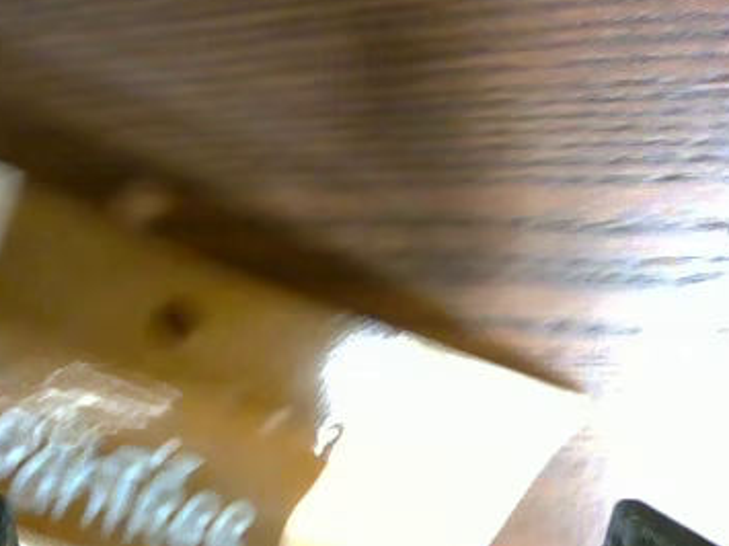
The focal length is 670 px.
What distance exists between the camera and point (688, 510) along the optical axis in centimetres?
14.2

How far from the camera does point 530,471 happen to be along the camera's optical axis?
0.142 metres

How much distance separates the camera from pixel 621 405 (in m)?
0.131

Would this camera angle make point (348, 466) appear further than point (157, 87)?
Yes

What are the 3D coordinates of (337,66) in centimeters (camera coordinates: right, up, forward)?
(-0.5, 3.3, 10.7)

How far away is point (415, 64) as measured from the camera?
0.106m

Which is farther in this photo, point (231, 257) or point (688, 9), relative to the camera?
point (231, 257)

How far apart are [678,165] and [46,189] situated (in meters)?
0.111

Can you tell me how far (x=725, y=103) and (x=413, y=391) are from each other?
0.235 ft

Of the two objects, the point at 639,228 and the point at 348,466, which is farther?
the point at 348,466

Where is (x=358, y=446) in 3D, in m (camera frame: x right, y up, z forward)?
(-0.002, -0.035, 0.135)

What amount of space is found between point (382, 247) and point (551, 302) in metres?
0.032

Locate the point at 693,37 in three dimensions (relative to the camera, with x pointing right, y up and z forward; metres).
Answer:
(0.047, 0.034, 0.100)

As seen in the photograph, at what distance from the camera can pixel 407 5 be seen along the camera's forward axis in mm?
102

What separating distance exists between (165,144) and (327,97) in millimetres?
31

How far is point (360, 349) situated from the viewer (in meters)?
0.130

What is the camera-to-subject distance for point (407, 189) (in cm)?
11.5

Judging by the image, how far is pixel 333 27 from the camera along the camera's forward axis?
0.104 meters

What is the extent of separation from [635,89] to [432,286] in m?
0.046

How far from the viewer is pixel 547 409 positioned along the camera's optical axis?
0.134m

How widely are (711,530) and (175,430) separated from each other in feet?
0.369
